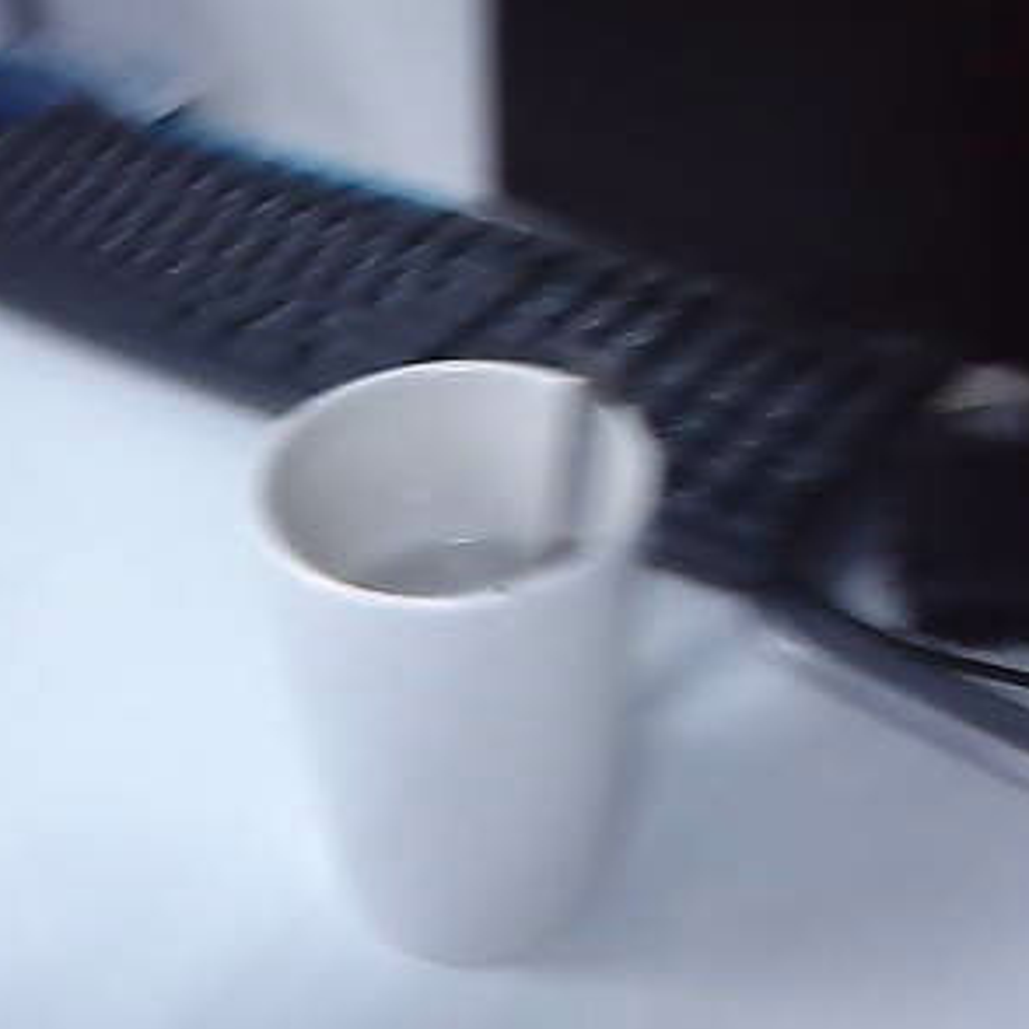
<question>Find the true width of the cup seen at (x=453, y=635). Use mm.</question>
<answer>70</answer>
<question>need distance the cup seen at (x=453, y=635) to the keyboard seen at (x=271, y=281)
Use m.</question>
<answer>0.311</answer>
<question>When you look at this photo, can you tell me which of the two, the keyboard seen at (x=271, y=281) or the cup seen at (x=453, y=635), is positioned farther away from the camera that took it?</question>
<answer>keyboard</answer>
